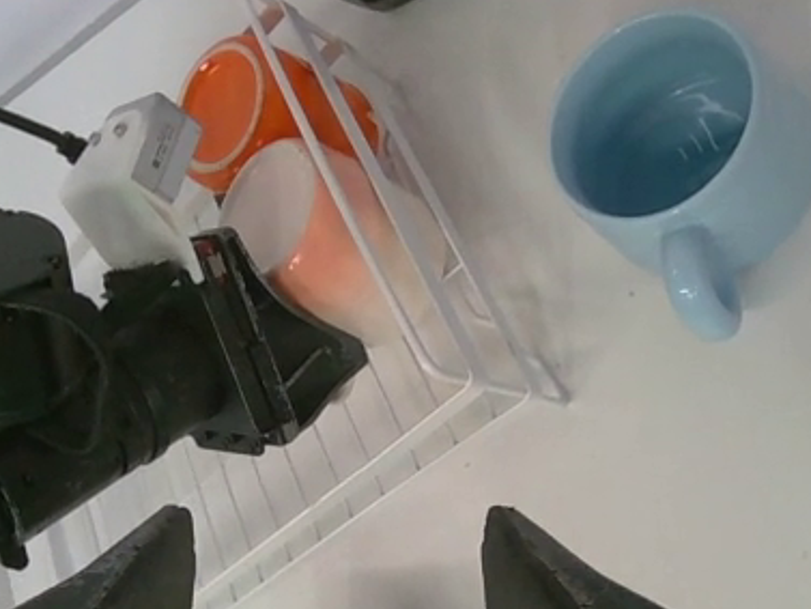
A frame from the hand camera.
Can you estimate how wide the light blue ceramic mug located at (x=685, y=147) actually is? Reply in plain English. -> About 12.0 centimeters across.
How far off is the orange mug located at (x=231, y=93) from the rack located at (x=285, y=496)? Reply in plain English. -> Looks like 25.9 centimeters.
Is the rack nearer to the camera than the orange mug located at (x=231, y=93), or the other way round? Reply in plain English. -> The orange mug is the nearer one.
